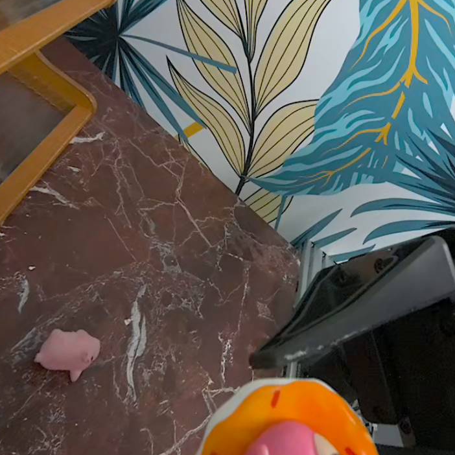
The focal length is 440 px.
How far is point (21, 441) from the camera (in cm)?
31.8
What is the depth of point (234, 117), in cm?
74.2
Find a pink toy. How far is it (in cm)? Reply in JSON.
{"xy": [69, 350], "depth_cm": 35.7}
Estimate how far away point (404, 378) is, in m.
0.19
